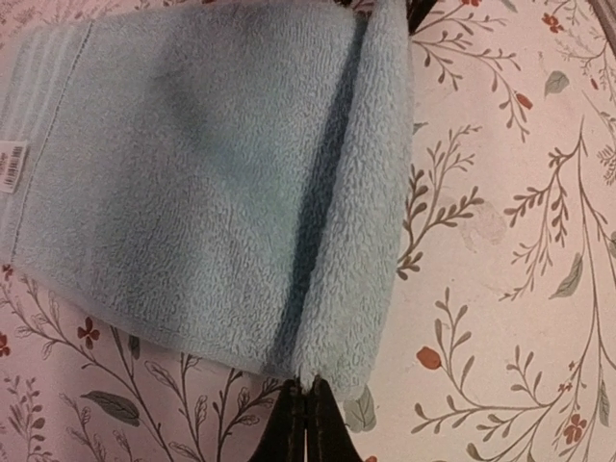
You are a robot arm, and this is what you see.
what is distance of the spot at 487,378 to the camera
Roughly 0.112 meters.
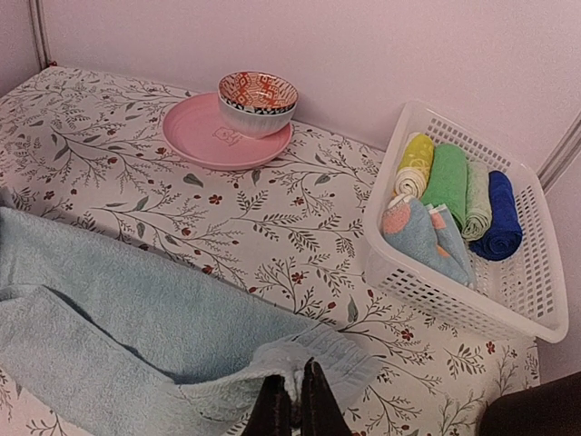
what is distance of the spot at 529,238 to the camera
Roughly 0.355 meters.
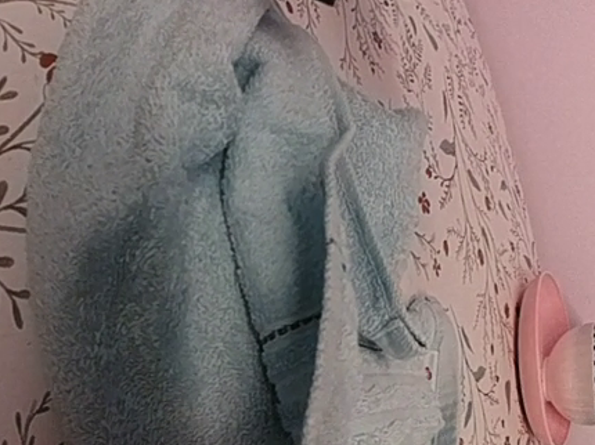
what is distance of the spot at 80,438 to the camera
Roughly 0.110 meters.
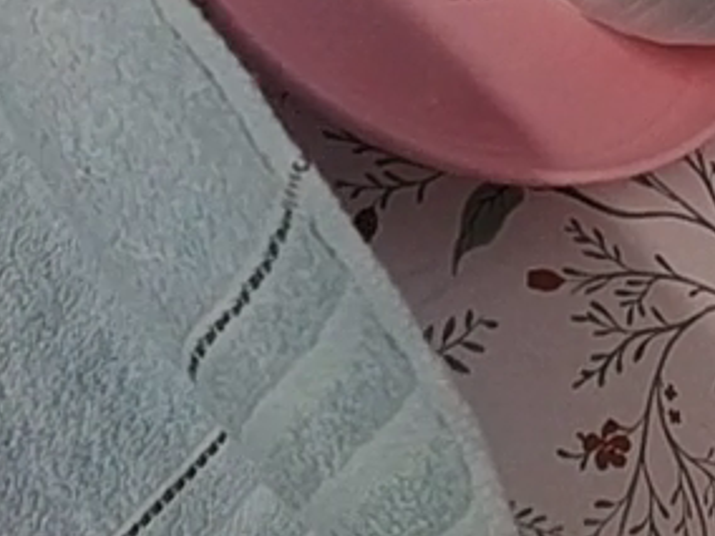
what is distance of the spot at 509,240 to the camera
Roughly 0.228 meters.
